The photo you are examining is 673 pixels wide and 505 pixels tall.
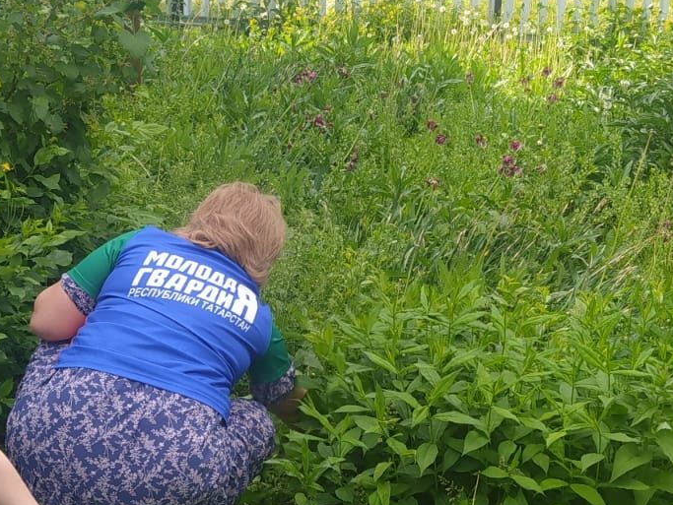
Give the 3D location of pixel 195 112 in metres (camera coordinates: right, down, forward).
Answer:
(-0.75, -0.74, 6.24)

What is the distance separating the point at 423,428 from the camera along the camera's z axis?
289 cm

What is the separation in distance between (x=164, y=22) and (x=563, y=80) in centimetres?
273

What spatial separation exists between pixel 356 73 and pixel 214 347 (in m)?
4.21

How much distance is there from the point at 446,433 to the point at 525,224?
2064 millimetres

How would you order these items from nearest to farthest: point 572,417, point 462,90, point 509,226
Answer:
1. point 572,417
2. point 509,226
3. point 462,90

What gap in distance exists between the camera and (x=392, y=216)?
4.87 m

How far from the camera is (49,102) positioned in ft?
12.3

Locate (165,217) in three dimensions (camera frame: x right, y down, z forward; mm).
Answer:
(-663, -134, 4470)

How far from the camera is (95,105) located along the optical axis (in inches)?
158

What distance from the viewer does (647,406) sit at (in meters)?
2.84

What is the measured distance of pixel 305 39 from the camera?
26.7 ft

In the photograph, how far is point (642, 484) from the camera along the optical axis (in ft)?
9.01

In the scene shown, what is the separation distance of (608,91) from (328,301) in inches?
142

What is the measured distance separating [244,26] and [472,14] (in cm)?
259

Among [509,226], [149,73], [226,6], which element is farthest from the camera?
[226,6]

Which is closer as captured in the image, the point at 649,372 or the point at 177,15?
the point at 649,372

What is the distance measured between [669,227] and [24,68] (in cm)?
264

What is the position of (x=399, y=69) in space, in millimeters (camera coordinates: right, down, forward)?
(413, -1183, 7583)

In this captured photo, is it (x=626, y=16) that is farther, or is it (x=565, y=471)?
(x=626, y=16)

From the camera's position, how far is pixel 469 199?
189 inches

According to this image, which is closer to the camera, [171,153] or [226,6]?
[171,153]

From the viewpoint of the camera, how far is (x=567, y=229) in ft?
15.6
